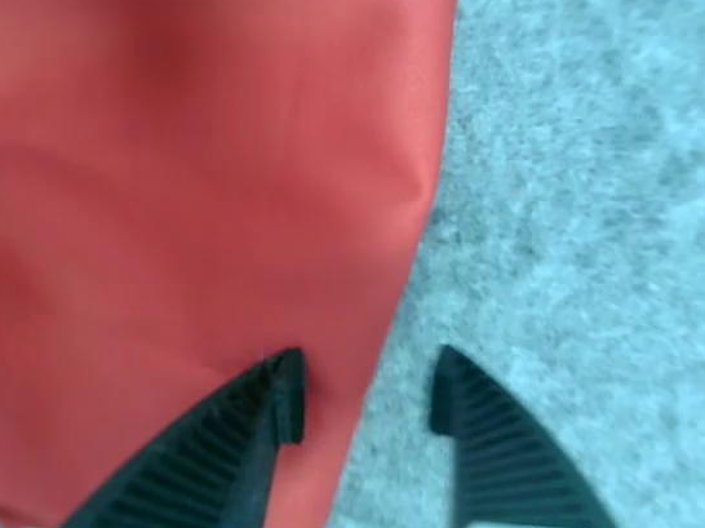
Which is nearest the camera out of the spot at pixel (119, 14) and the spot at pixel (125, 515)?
The spot at pixel (125, 515).

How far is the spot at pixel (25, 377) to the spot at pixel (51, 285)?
2.4 cm.

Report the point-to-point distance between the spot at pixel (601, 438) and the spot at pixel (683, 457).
2.0 cm.

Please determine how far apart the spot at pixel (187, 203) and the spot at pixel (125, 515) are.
7.3 cm.

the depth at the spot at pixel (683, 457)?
14.5 cm.

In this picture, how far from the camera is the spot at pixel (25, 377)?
14.4 cm.

